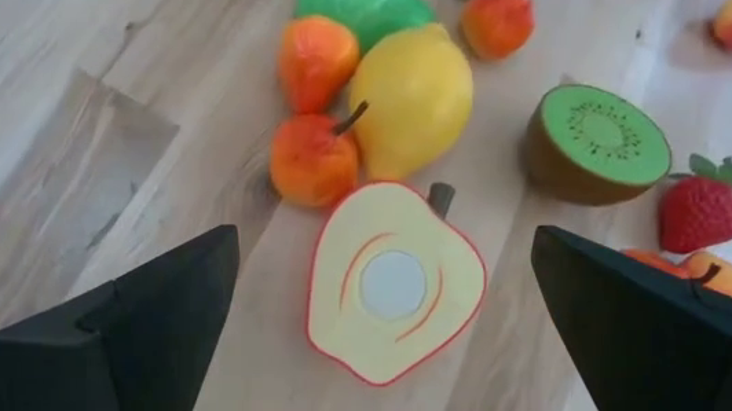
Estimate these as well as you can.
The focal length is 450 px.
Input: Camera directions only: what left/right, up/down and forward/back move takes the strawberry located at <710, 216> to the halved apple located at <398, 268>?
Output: Left by 14 cm / down by 1 cm / back by 5 cm.
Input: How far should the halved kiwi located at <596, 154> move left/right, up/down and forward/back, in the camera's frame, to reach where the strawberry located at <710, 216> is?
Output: Right by 6 cm / down by 3 cm / forward by 2 cm.
